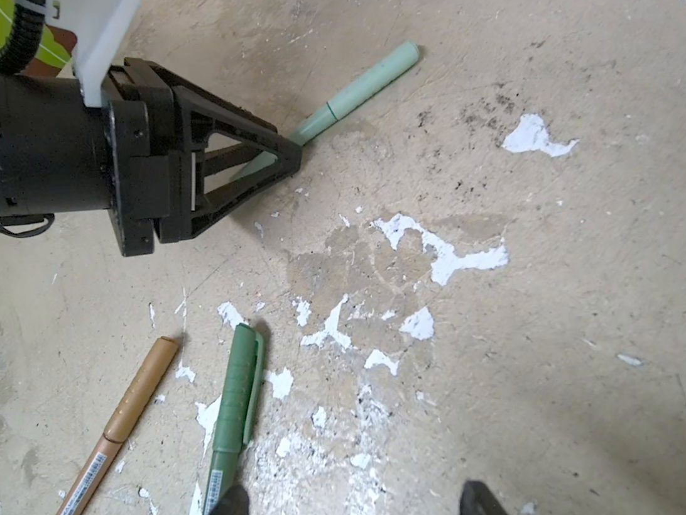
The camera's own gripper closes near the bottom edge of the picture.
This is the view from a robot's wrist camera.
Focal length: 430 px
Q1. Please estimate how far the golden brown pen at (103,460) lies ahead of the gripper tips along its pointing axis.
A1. Around 10.3cm to go.

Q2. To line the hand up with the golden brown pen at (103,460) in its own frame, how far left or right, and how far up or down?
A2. Move the gripper 13.3cm to the left and 10.6cm down.

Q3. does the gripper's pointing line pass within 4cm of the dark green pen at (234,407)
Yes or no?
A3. No.

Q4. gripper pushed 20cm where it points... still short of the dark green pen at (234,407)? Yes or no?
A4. No.

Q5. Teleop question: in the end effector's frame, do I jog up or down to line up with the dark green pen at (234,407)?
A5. For pointing at the dark green pen at (234,407), the required vertical shift in the end effector's frame is down.

